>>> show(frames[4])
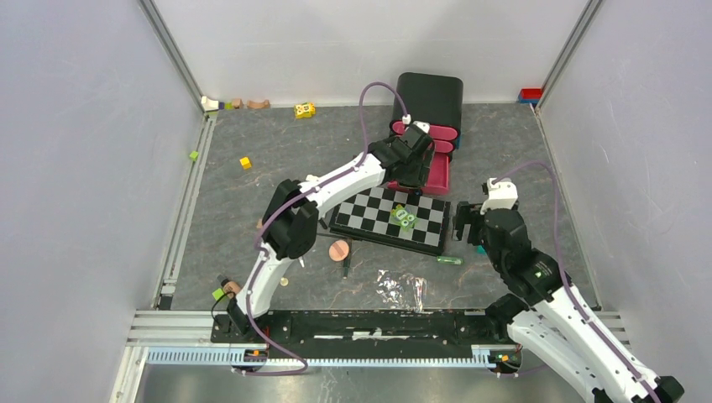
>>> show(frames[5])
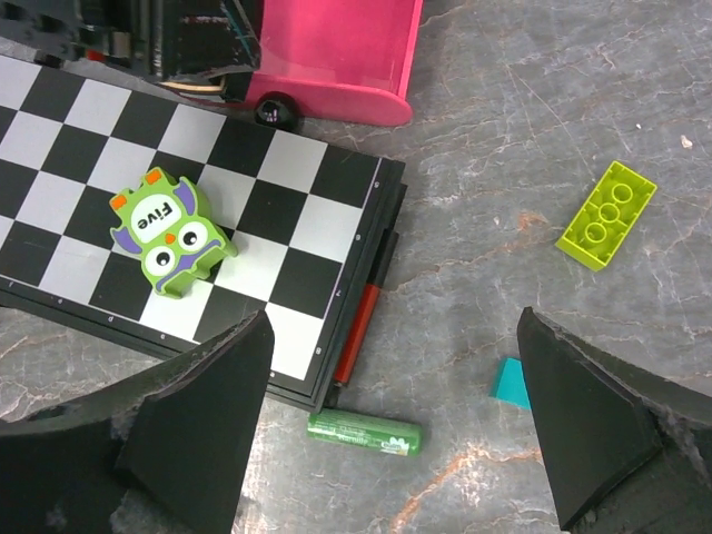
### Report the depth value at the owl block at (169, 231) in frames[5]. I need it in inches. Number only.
10.9

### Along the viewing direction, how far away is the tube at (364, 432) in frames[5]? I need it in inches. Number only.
11.1

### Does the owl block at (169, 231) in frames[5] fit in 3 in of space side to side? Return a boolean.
true

